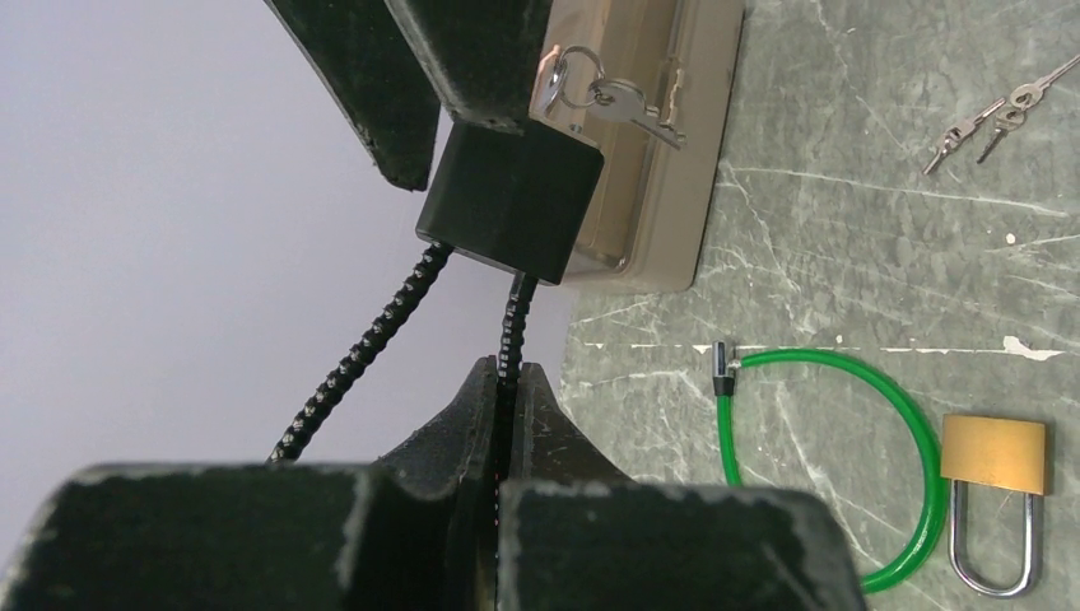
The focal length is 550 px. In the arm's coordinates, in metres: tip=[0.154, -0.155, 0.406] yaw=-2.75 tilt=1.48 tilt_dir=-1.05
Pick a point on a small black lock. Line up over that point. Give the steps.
Small black lock: pixel (515, 178)
Where the gripper would land: (1073, 517)
Error right in the image ≈ 0.044 m, after correcting for the viewing angle (in raw pixels, the point is left of the landing spot)
Error up in the image ≈ 0.021 m
Image right, in the arm's axes = (cos(yaw), sin(yaw)) = (cos(-2.75), sin(-2.75)) = (-0.924, -0.382)
Image up, in the arm's axes = (-sin(yaw), cos(yaw)) = (0.382, -0.924)
Move = error right × image right + error up × image up = 0.044 × (-0.924, -0.382) + 0.021 × (0.382, -0.924) = (-0.033, -0.036) m
Target = tip + move = (0.154, -0.155) + (-0.033, -0.036) = (0.121, -0.191) m
Length of the move = √((-0.033)² + (-0.036)²) = 0.049 m
Lined up before moving (within 0.02 m)? 0.049 ≥ 0.02, so no
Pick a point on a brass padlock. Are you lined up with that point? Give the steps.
Brass padlock: pixel (991, 446)
Where the gripper would land: (1073, 517)
Error right in the image ≈ -0.019 m
Error up in the image ≈ 0.045 m
Image right, in the arm's axes = (cos(yaw), sin(yaw)) = (cos(-2.75), sin(-2.75)) = (-0.924, -0.382)
Image up, in the arm's axes = (-sin(yaw), cos(yaw)) = (0.382, -0.924)
Move = error right × image right + error up × image up = -0.019 × (-0.924, -0.382) + 0.045 × (0.382, -0.924) = (0.035, -0.034) m
Target = tip + move = (0.154, -0.155) + (0.035, -0.034) = (0.189, -0.189) m
Length of the move = √(0.035² + (-0.034)²) = 0.049 m
Lined up (within 0.02 m)? 0.049 ≥ 0.02, so no
